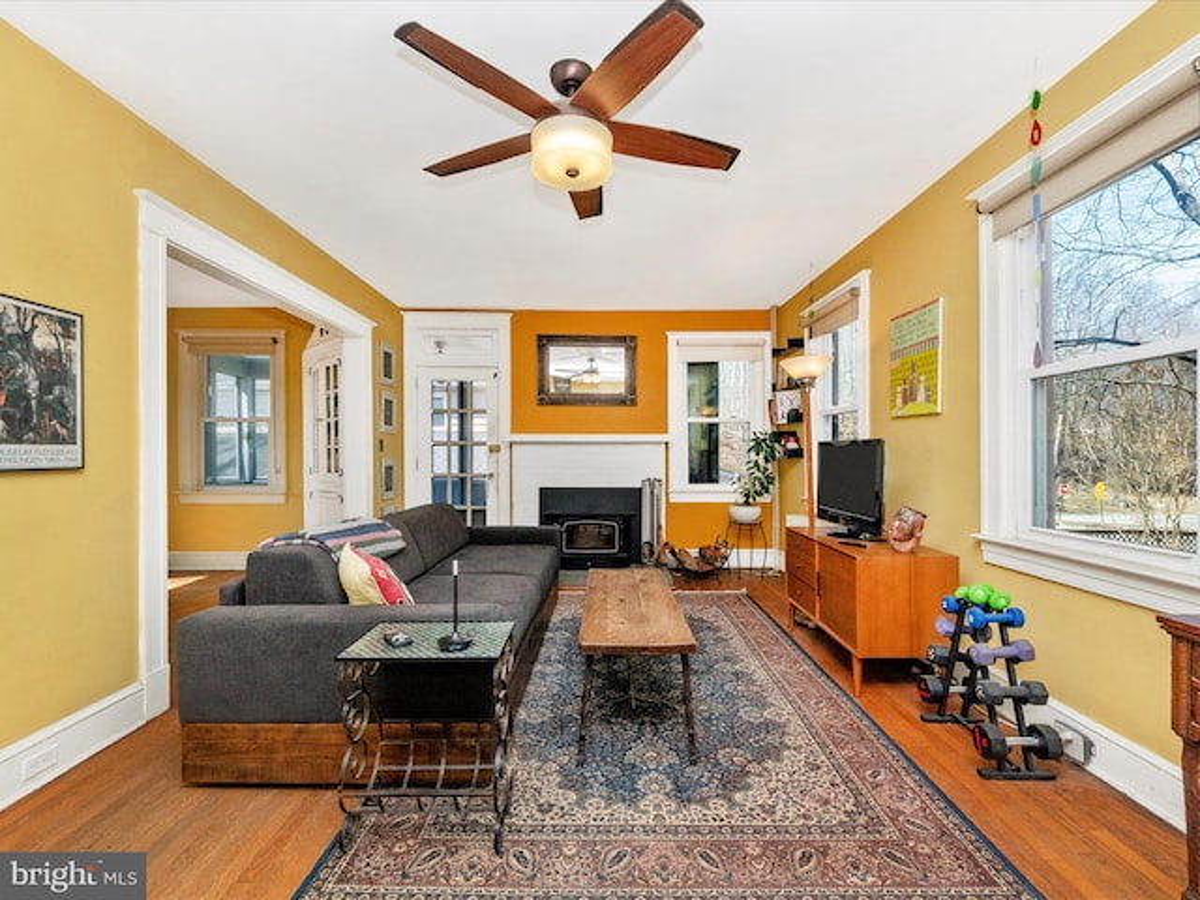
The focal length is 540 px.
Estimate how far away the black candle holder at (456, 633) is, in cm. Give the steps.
Edge pixels: (455, 559), (455, 653)
Actual size ≈ 28.5 cm
Size in pixels = 653 - 559 = 94 px
Depth = focal length · actual size / size in pixels = 540 · 28.5 / 94 = 163.7 cm
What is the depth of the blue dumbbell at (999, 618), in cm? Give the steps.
Edge pixels: (968, 618), (1025, 617)
Actual size ≈ 21.6 cm
Size in pixels = √((1025 - 968)² + (618 - 617)²) = 57 px
Depth = focal length · actual size / size in pixels = 540 · 21.6 / 57 = 204.6 cm
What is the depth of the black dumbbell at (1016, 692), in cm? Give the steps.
Edge pixels: (975, 692), (1048, 694)
Actual size ≈ 26.1 cm
Size in pixels = √((1048 - 975)² + (694 - 692)²) = 73 px
Depth = focal length · actual size / size in pixels = 540 · 26.1 / 73 = 193.1 cm
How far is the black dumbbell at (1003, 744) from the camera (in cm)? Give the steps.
Edge pixels: (973, 740), (1062, 742)
Actual size ≈ 31.2 cm
Size in pixels = √((1062 - 973)² + (742 - 740)²) = 89 px
Depth = focal length · actual size / size in pixels = 540 · 31.2 / 89 = 189.3 cm
